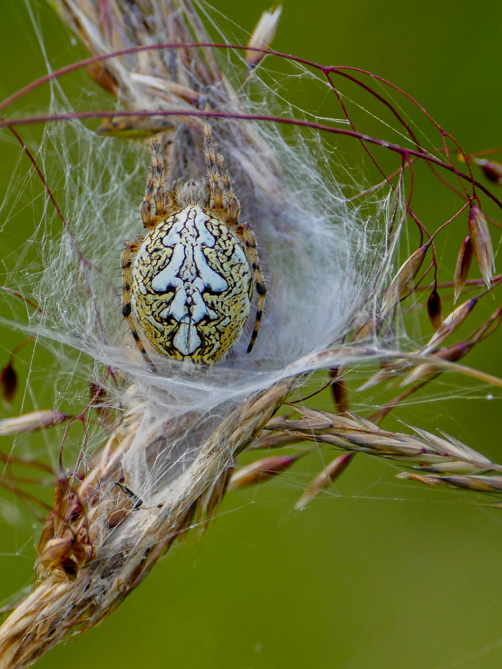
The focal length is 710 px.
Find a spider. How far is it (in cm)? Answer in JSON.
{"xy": [192, 266], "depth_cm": 4.3}
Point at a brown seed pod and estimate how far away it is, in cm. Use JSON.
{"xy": [481, 243], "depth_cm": 3.8}
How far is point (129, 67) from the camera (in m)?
0.05
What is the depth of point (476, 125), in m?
0.06
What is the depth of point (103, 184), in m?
0.06
